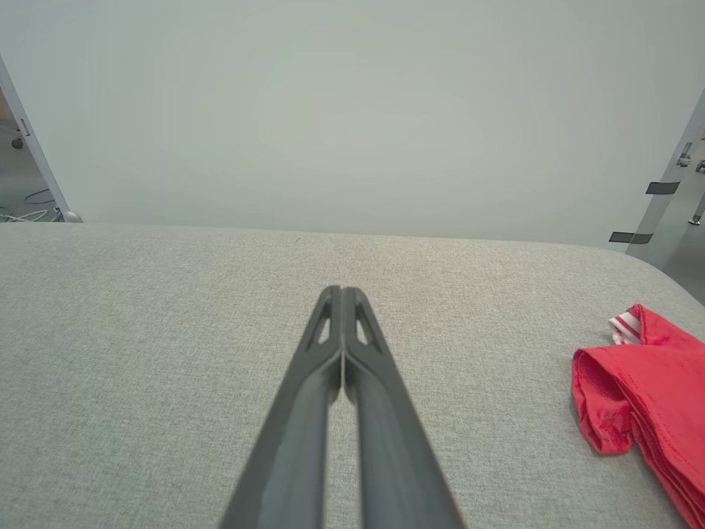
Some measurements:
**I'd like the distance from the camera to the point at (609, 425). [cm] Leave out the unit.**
24.4

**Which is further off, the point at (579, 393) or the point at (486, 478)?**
point at (579, 393)

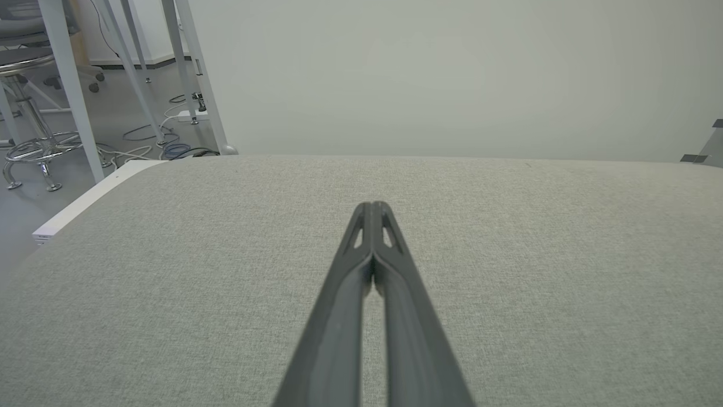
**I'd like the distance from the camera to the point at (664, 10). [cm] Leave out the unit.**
47.3

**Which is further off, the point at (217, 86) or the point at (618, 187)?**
point at (217, 86)

